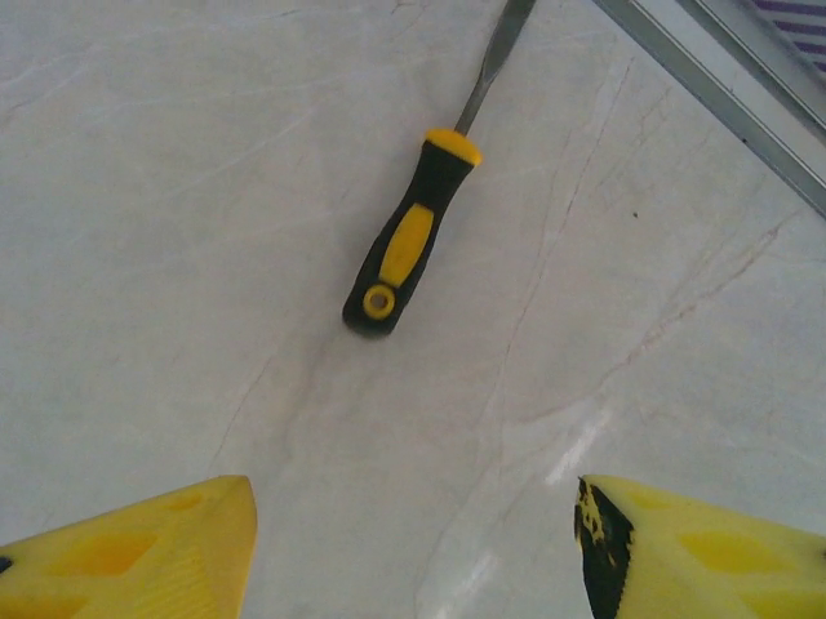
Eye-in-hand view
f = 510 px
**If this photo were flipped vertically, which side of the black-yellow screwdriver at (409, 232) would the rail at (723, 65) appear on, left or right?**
right

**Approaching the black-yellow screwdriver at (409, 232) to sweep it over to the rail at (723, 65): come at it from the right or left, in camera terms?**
left

